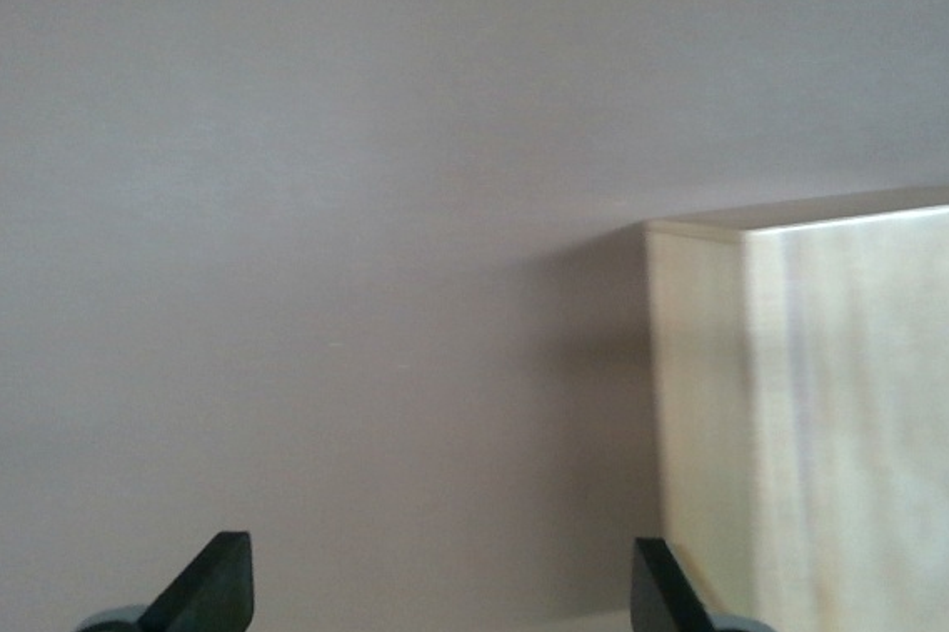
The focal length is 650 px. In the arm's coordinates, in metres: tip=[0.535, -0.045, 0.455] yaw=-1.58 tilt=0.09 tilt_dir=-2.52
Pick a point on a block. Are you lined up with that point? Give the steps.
Block: at (833, 332)
Where the gripper would land: (448, 319)
Gap right in the image ≈ 0.253 m
Gap up in the image ≈ 0.016 m (measured parallel to the ground, though from here the point appears below the landing spot)
Image right, in the arm's axes = (cos(yaw), sin(yaw)) = (cos(-1.58), sin(-1.58)) = (-0.009, -1.000)
Image up, in the arm's axes = (-sin(yaw), cos(yaw)) = (1.000, -0.009)
Move = gap right · image right + gap up · image up = 0.253 · (-0.009, -1.000) + 0.016 · (1.000, -0.009) = (0.014, -0.253) m
Target = tip + move = (0.535, -0.045) + (0.014, -0.253) = (0.549, -0.298) m
Distance to move = √(0.014² + (-0.253)²) = 0.253 m
Lined up (within 0.02 m)? 0.253 ≥ 0.02, so no
